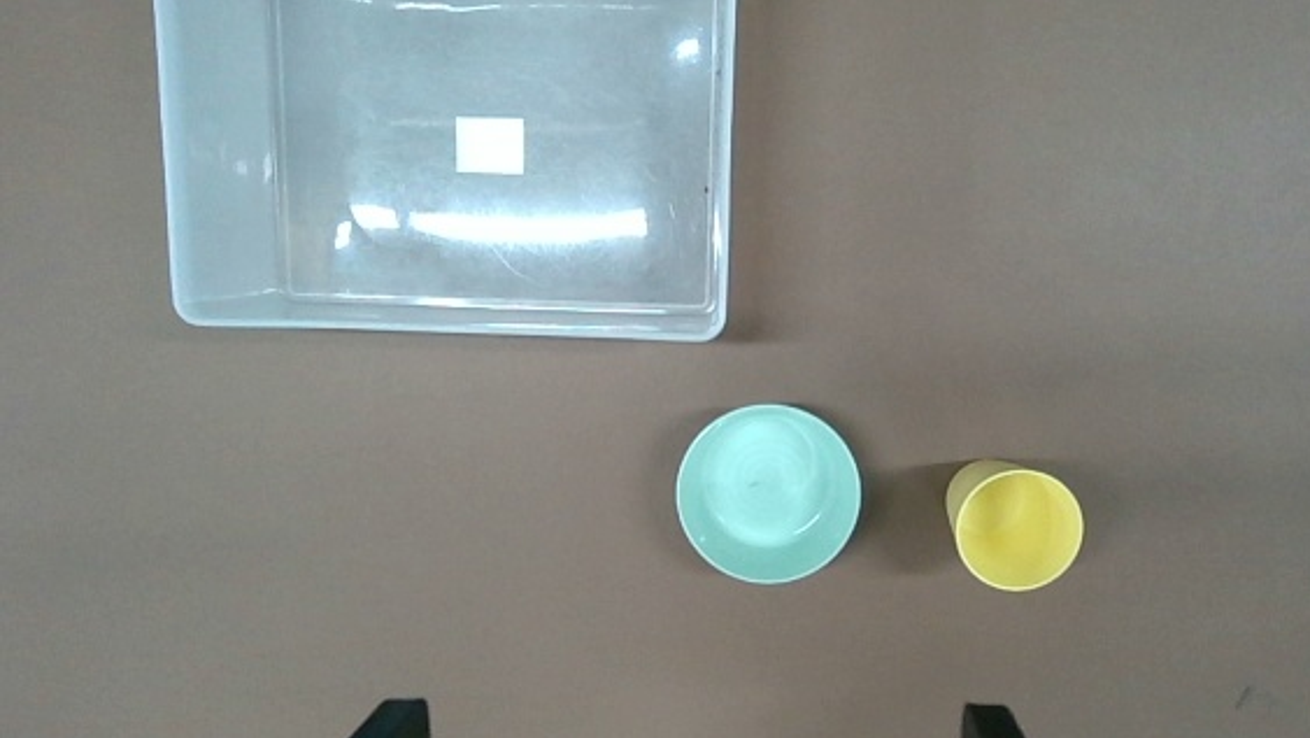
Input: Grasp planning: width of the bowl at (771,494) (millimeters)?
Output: 124 millimeters
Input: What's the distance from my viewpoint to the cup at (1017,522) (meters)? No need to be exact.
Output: Looks like 0.61 meters.
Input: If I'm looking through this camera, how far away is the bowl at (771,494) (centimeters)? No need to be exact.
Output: I'd estimate 63 centimeters.
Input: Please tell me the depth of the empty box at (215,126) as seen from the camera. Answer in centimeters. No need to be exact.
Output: Its depth is about 54 centimeters.
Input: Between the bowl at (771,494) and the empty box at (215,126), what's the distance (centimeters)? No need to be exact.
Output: Roughly 42 centimeters in a straight line.
